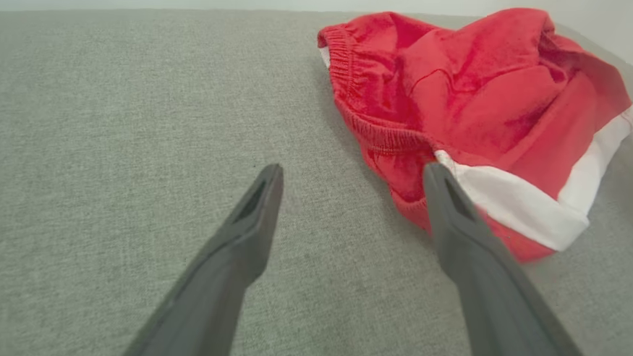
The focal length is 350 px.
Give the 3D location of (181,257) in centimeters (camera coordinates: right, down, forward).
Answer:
(-6.4, 3.8, 17.4)

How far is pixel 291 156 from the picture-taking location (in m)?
0.224

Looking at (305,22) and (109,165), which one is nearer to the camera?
(109,165)

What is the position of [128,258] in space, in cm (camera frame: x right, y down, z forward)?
(-8.8, 3.8, 17.1)

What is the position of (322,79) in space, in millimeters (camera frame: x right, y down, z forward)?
(5, -83, 289)

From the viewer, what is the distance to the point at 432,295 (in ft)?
0.596

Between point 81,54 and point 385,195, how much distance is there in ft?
0.836

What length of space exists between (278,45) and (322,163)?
15.7cm

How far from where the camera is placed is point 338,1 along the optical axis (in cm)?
59.1

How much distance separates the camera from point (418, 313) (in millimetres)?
175

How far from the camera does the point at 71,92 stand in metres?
0.242

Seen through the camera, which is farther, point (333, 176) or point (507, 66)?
point (507, 66)

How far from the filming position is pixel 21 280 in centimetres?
16.0

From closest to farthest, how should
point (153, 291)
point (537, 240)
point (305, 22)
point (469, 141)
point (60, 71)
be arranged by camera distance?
1. point (153, 291)
2. point (537, 240)
3. point (469, 141)
4. point (60, 71)
5. point (305, 22)

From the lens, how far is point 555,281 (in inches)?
7.75

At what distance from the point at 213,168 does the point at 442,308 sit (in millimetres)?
149

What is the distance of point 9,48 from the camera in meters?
0.274

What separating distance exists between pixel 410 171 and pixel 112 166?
0.168 meters

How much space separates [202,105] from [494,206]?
0.198 meters

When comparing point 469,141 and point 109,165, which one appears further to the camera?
point 469,141

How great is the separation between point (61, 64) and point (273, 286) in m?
0.233

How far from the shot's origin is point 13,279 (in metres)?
0.159

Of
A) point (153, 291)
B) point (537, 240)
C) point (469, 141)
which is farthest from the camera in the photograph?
point (469, 141)
